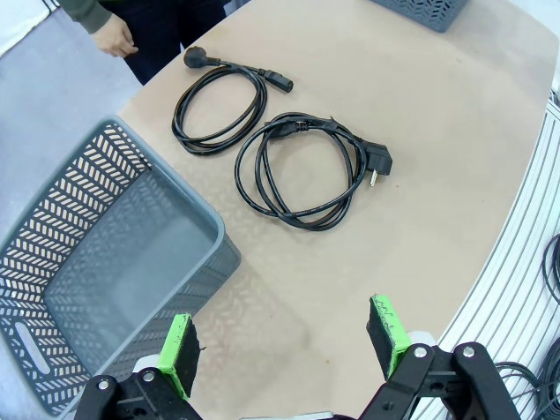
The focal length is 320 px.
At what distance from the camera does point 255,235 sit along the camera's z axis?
40.0 cm

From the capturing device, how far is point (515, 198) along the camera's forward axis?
1.252ft

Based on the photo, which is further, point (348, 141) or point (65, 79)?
point (65, 79)

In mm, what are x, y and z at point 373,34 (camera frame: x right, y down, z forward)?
(166, -312, 493)

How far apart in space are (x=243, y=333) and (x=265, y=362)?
1.69 inches

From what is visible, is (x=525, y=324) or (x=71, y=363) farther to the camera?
(x=525, y=324)

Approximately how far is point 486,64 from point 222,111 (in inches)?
18.98

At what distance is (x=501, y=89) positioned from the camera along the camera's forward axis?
0.440m

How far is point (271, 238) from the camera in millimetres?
397

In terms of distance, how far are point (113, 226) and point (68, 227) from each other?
0.068m

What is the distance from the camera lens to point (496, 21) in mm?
496

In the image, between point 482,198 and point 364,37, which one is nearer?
point 482,198

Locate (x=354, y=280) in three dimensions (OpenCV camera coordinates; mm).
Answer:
(89, 84, 372)

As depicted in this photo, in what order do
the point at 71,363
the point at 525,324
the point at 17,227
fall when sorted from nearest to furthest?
the point at 17,227
the point at 71,363
the point at 525,324

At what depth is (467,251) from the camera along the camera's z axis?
368 millimetres

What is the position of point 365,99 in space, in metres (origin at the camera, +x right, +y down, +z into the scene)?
(0.128, -0.166, 0.449)

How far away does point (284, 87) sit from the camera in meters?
0.451

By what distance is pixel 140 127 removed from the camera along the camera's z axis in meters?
0.473

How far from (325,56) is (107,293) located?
495mm

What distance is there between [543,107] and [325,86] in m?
0.422

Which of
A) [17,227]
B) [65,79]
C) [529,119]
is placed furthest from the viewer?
[65,79]

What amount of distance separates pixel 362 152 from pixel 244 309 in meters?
0.243

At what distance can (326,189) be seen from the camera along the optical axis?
1.346ft
